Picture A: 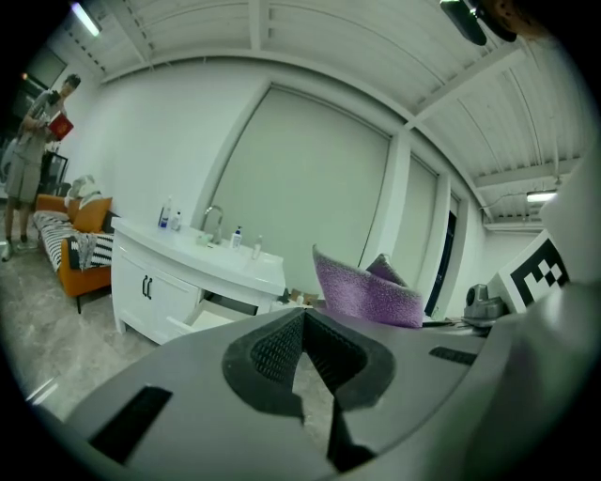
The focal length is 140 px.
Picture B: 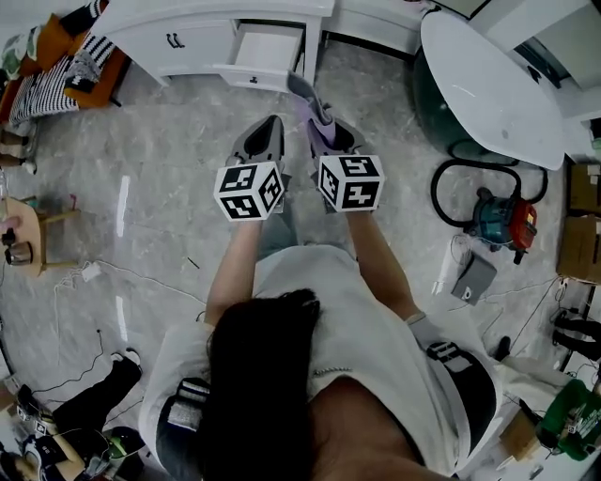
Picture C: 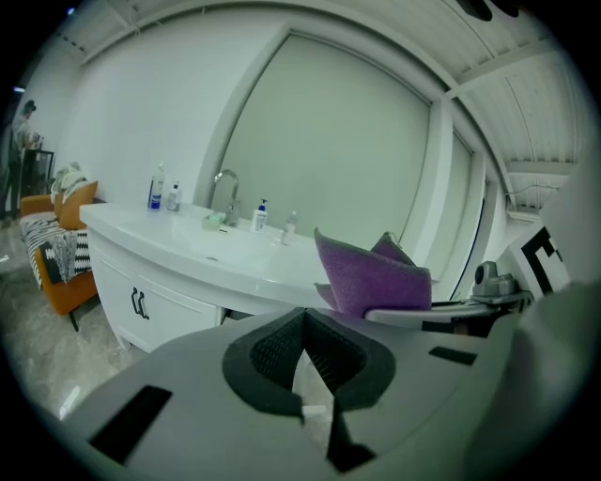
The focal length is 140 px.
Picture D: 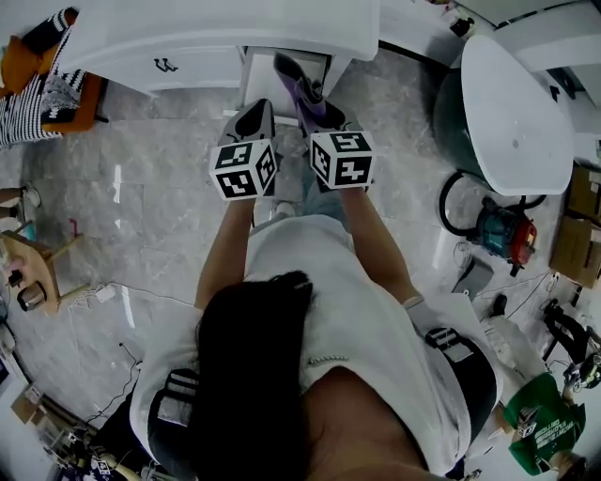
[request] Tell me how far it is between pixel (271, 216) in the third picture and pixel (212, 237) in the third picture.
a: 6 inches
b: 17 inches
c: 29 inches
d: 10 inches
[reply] b
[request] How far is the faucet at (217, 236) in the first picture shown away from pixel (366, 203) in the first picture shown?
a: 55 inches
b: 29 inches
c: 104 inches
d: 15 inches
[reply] a
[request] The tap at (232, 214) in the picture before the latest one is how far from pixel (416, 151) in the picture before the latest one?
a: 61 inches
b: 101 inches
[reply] a
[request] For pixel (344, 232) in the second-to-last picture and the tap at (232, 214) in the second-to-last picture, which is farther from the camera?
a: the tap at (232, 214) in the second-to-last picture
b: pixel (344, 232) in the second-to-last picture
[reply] b
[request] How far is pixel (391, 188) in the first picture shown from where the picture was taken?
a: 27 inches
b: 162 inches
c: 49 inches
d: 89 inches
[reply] c
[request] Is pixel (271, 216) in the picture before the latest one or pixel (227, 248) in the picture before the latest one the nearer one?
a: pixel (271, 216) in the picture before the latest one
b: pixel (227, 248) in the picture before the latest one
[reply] b
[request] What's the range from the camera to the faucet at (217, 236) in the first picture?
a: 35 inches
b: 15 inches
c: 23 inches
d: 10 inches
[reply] a
